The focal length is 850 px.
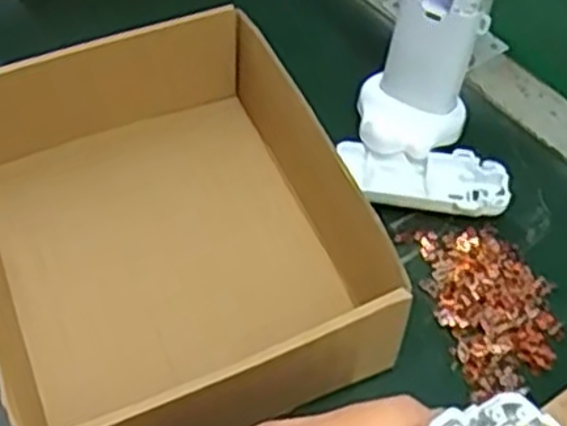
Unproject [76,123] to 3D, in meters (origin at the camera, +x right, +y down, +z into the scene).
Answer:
(-0.122, -0.053, 0.493)

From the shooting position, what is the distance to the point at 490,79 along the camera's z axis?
0.543m

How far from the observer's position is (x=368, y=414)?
0.887 feet

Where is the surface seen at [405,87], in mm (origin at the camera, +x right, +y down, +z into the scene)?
(70, -74, 498)

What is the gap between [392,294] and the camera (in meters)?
0.372

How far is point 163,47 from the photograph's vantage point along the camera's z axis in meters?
0.477

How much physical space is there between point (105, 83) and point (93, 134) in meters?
0.040

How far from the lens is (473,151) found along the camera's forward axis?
0.502m

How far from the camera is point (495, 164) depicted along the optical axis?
1.606ft

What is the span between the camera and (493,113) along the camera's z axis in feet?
1.699

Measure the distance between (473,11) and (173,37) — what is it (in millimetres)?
164

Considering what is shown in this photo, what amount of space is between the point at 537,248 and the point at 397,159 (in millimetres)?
89

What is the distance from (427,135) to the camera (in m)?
0.497

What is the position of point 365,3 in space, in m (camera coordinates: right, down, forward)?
(0.058, -0.148, 0.596)

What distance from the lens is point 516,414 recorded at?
0.841ft
